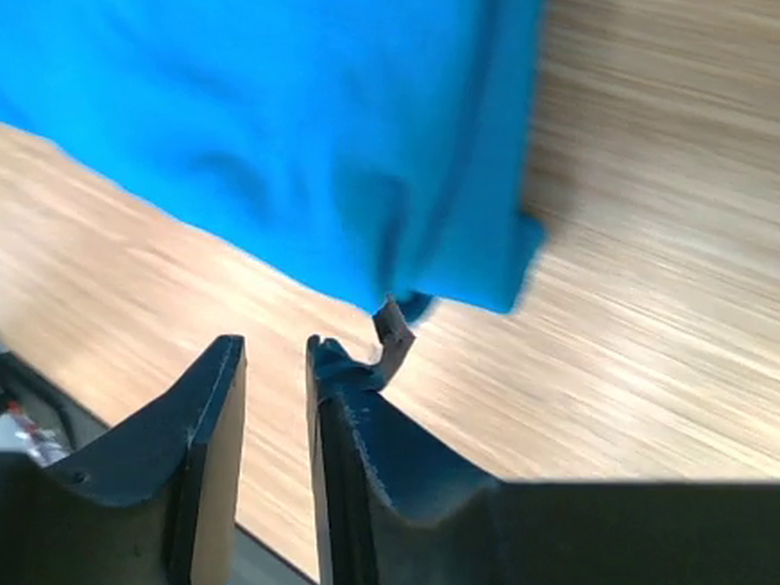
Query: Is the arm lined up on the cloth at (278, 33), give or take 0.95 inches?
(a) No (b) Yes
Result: a
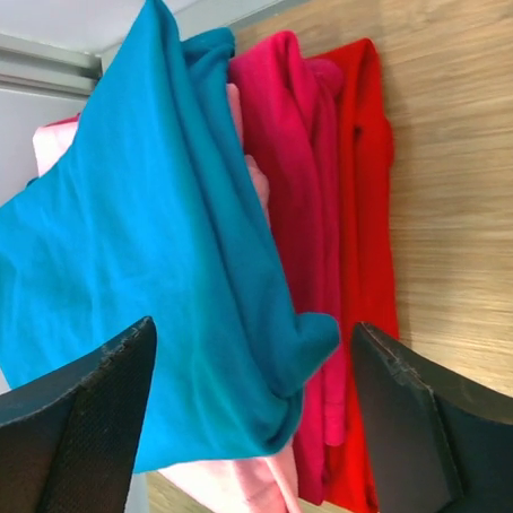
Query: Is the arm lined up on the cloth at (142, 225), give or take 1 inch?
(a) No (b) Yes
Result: a
